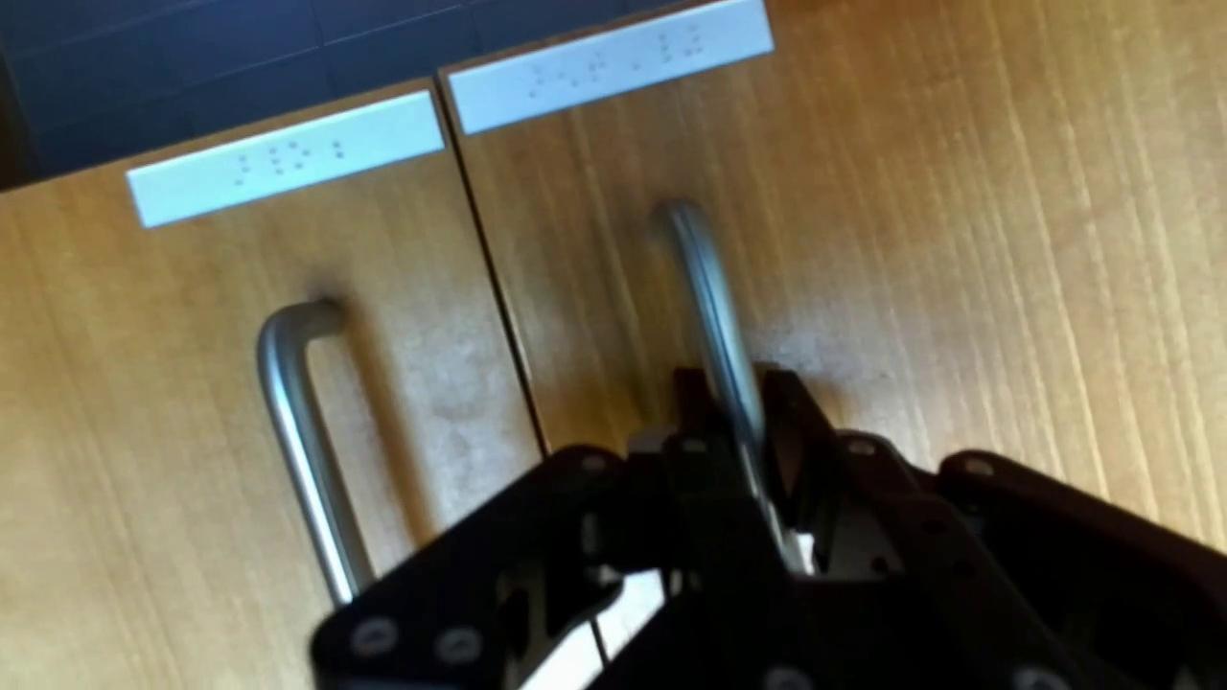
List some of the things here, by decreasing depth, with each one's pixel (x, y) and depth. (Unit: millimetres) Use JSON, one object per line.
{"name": "wooden cabinet", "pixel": [152, 531], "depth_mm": 179}
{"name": "wooden cabinet", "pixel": [1001, 225], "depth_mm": 169}

